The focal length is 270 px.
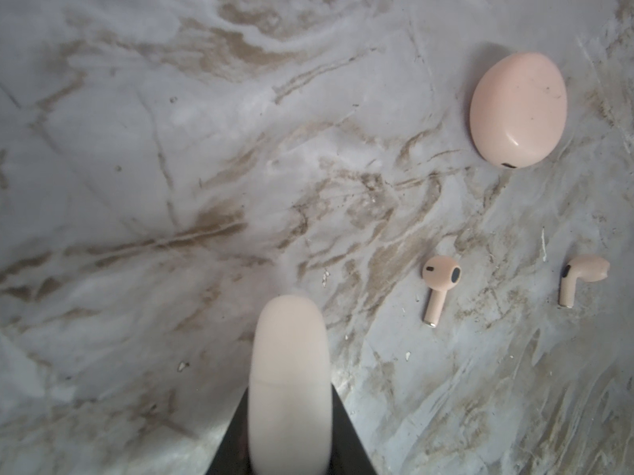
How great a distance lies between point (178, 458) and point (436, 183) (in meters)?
0.16

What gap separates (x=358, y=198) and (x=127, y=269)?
0.312ft

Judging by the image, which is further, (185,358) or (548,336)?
(548,336)

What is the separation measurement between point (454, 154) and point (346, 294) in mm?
88

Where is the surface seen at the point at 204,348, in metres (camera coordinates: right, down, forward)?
(-0.043, 0.039, 0.095)

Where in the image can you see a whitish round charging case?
(289, 370)

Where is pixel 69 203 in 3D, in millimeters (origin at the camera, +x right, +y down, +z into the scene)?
(-80, -10, 78)

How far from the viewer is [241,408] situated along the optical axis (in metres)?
0.08

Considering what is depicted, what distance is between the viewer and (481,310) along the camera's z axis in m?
0.16

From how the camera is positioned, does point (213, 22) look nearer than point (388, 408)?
Yes

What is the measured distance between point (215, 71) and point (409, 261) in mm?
113

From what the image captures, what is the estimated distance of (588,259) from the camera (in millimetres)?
180

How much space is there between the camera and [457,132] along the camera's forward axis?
14.6 centimetres

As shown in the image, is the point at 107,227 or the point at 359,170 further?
the point at 359,170

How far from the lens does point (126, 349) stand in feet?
0.28

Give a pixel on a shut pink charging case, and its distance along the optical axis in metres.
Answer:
[518, 109], 0.135 metres

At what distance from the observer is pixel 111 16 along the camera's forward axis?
3.28 inches

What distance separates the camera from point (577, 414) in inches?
7.77

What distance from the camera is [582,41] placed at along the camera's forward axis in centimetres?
18.7
